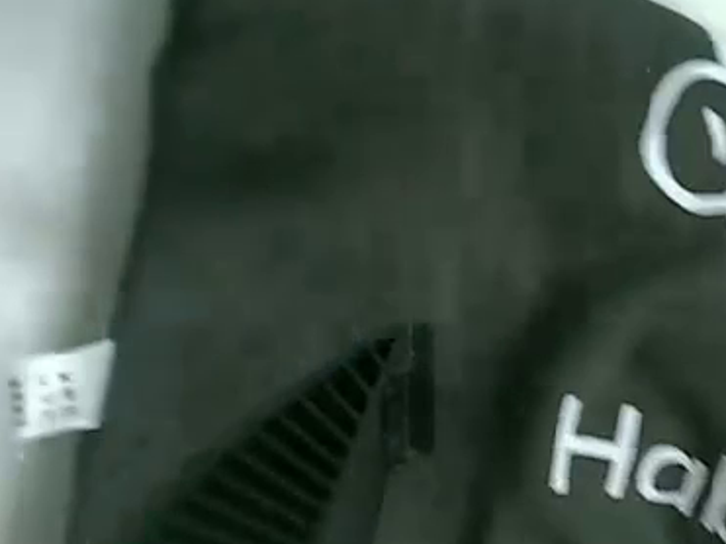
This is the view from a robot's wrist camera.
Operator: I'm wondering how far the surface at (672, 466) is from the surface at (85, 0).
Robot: 0.150m
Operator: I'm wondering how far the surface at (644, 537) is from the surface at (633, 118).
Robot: 0.087m
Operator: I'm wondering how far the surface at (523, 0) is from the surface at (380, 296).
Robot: 0.064m
